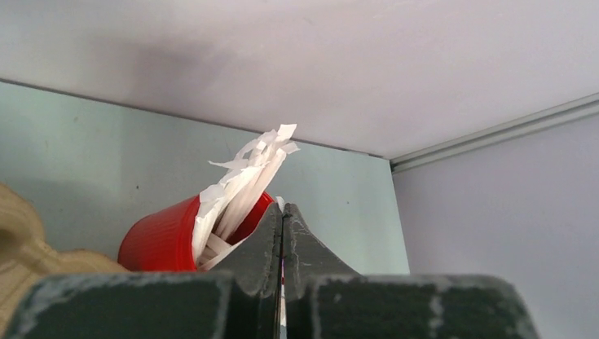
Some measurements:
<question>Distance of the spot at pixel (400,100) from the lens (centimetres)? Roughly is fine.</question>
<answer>50cm</answer>
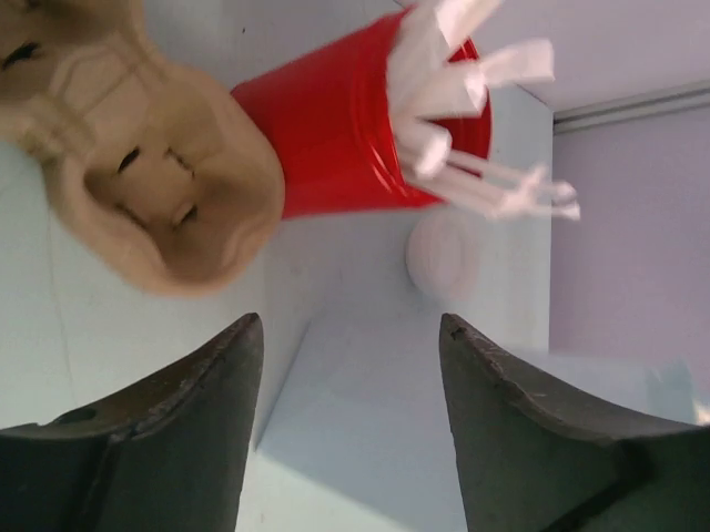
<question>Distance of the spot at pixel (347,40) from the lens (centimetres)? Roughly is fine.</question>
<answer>25cm</answer>
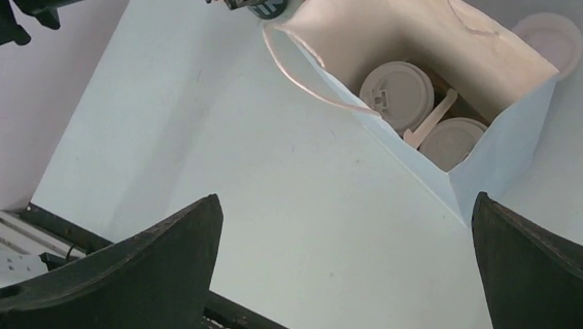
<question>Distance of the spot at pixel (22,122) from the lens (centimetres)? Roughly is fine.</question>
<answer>89cm</answer>
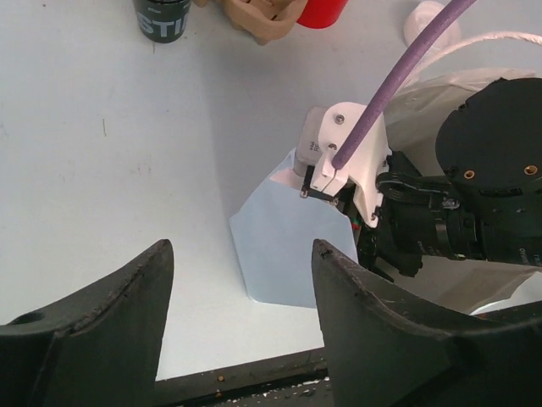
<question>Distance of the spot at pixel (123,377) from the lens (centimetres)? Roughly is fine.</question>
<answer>8cm</answer>
